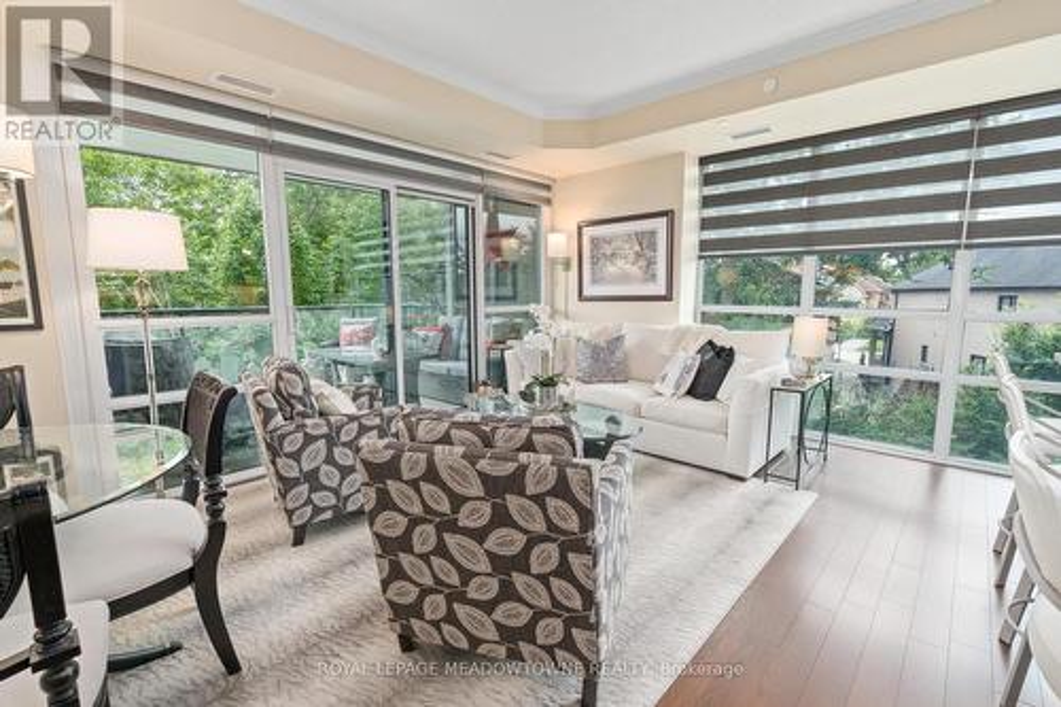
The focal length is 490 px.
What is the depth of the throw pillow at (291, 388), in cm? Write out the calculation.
Endpoints: (276, 357), (307, 419)
True size ≈ 34.2 cm
Size in the image = sqrt((307 - 276)^2 + (419 - 357)^2) = 69 px
Distance = focal length * true size / size in the image = 490 * 34.2 / 69 = 242.9 cm
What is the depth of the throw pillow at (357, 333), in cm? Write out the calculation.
Endpoints: (338, 335), (376, 335)
True size ≈ 30.3 cm
Size in the image = 376 - 338 = 38 px
Distance = focal length * true size / size in the image = 490 * 30.3 / 38 = 390.7 cm
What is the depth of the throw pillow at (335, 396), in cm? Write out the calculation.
Endpoints: (310, 386), (357, 411)
True size ≈ 28.5 cm
Size in the image = sqrt((357 - 310)^2 + (411 - 386)^2) = 53 px
Distance = focal length * true size / size in the image = 490 * 28.5 / 53 = 263.5 cm
